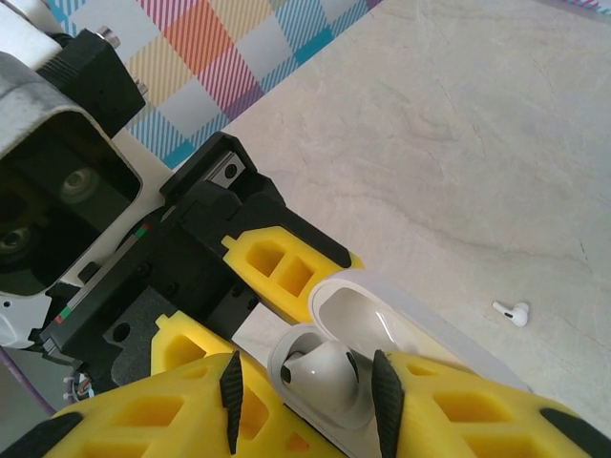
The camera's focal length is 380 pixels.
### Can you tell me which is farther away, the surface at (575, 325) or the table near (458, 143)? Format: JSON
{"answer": "table near (458, 143)"}

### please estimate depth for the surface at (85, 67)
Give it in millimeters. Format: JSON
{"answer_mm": 83}

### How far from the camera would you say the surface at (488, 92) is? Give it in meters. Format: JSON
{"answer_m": 0.49}

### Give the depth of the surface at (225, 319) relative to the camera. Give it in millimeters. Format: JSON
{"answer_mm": 159}

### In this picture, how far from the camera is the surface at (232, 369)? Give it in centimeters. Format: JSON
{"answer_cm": 8}

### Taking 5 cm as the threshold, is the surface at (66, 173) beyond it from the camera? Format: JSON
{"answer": true}

